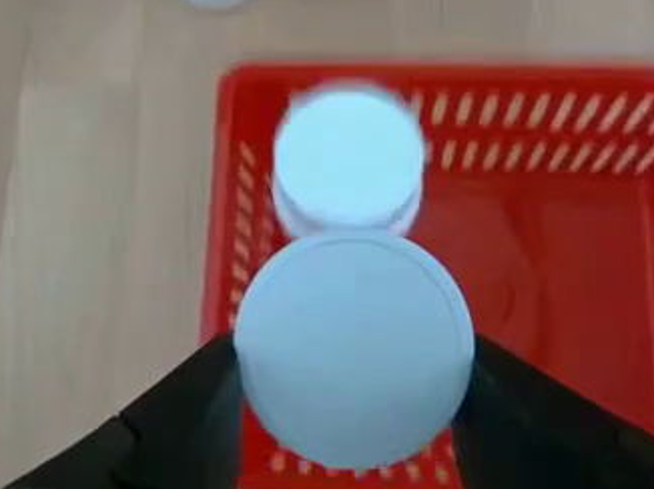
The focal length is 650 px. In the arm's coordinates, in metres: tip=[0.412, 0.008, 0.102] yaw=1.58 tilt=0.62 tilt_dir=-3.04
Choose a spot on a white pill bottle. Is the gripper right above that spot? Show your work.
White pill bottle: pixel (354, 349)
Where the gripper would land: (325, 363)
Offset right in the image ≈ 0.004 m
Offset up in the image ≈ 0.000 m
Image right, in the arm's axes = (cos(yaw), sin(yaw)) = (cos(1.58), sin(1.58)) = (-0.009, 1.000)
Image up, in the arm's axes = (-sin(yaw), cos(yaw)) = (-1.000, -0.009)
Move = offset right × image right + offset up × image up = 0.004 × (-0.009, 1.000) + 0.000 × (-1.000, -0.009) = (0.000, 0.004) m
Target = tip + move = (0.412, 0.008) + (0.000, 0.004) = (0.412, 0.012) m
Length of the move = √(0.000² + 0.004²) = 0.004 m
Lined up (within 0.02 m)? 0.004 < 0.02, so yes
